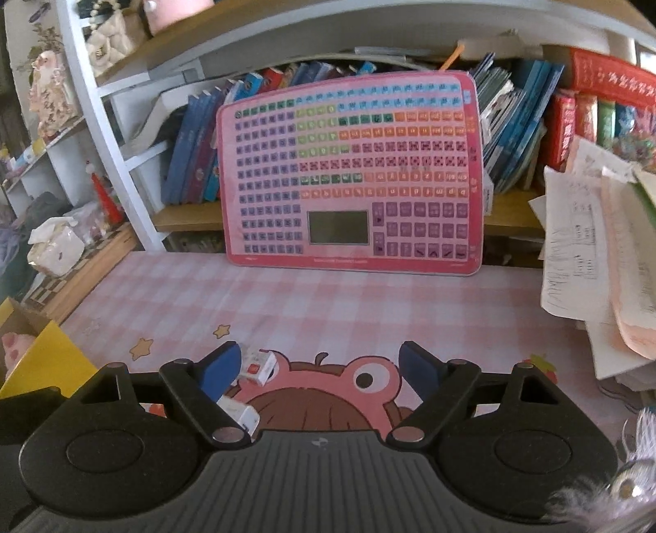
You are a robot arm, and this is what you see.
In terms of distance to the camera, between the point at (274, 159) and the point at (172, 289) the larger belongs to the point at (172, 289).
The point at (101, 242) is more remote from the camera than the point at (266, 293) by 15 cm.
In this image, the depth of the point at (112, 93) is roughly 37 cm.
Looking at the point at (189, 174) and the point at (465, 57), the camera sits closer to the point at (465, 57).
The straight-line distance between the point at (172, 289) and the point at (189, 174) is 22 cm.
